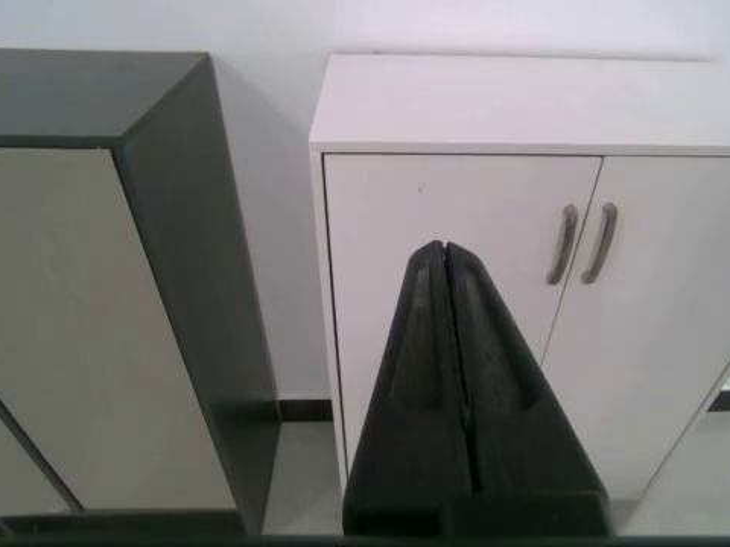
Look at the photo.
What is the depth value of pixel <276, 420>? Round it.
104 cm
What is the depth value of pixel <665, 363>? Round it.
59 cm
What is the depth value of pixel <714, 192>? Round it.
44 cm
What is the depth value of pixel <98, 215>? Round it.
47 cm
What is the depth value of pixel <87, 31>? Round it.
63 cm
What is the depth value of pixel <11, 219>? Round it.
48 cm
